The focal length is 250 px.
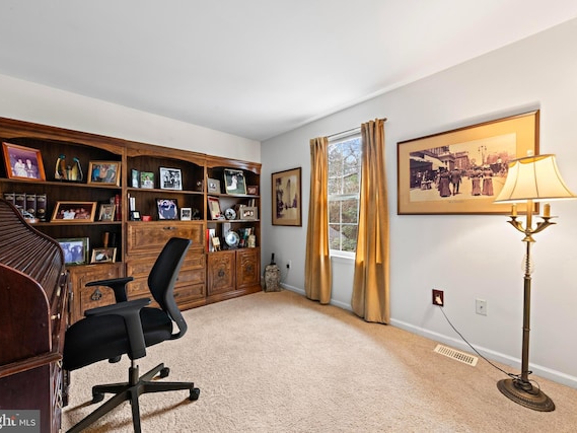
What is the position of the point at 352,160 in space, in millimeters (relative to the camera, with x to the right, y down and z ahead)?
(763, -660, 2981)

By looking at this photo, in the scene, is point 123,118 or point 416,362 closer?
point 416,362

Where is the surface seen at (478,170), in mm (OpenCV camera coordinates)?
(1471, -352, 1923)

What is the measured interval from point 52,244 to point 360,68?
103 inches

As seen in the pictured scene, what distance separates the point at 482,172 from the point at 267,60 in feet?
6.20

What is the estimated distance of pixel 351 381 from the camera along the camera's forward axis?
1.68 meters

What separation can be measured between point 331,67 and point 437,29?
30.4 inches

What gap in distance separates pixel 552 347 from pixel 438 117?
1.86m

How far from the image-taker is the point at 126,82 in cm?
237

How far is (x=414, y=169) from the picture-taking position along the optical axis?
7.54 ft

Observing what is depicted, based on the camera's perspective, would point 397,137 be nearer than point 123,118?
Yes

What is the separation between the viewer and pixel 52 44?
185 cm

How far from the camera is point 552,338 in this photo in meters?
1.64

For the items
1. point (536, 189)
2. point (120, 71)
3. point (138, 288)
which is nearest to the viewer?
point (536, 189)

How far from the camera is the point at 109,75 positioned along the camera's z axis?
226cm

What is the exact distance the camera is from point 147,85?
243cm

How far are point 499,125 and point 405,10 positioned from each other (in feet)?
3.48

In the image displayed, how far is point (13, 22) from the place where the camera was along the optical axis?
5.43 feet

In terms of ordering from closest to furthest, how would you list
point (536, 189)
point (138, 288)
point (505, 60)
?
1. point (536, 189)
2. point (505, 60)
3. point (138, 288)

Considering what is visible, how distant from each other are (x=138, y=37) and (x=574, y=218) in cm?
312

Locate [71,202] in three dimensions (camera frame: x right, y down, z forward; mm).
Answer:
(-2077, -136, 2481)

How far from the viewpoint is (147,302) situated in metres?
1.32

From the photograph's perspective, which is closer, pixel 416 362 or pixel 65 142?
pixel 416 362
